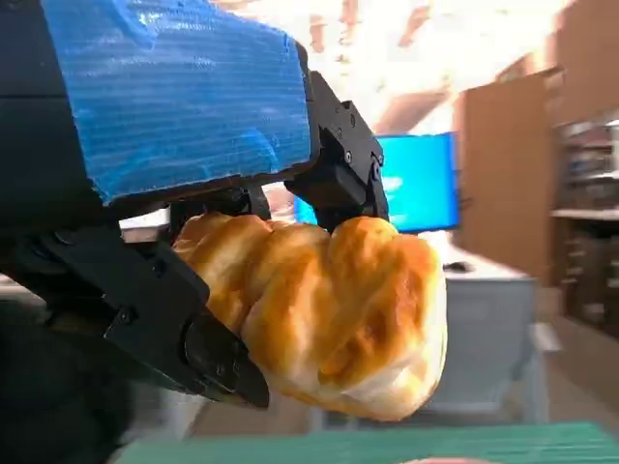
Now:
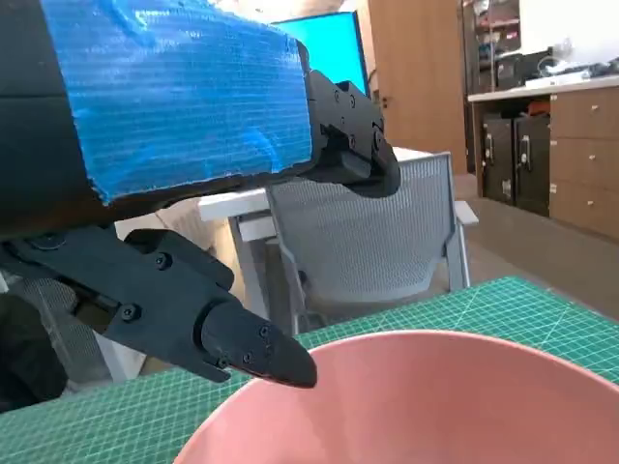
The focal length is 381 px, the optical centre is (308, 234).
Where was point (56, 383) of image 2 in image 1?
[127, 424]
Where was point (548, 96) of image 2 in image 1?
out of view
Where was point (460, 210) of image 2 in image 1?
[543, 335]
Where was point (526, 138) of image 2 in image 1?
[616, 263]
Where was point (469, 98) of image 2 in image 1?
[555, 212]
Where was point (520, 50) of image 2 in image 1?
[613, 174]
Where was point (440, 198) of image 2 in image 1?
[518, 320]
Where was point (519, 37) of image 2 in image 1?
[614, 161]
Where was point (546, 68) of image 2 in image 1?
out of view
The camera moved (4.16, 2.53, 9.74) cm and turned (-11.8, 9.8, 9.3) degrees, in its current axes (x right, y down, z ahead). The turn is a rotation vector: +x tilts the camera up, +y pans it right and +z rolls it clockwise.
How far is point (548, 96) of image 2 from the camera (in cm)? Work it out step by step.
Match in image 1: out of view, so can't triangulate
Depth: about 240.6 cm
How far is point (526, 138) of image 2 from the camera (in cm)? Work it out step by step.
Match in image 1: (616, 263)
Lens distortion: small
With the camera's turn undone = (616, 263) rotated by (11.8, -9.8, -9.3) degrees = (519, 145)
Parallax in x = 519 - 526 = -7 px, too small to triangulate
Depth: about 260.0 cm
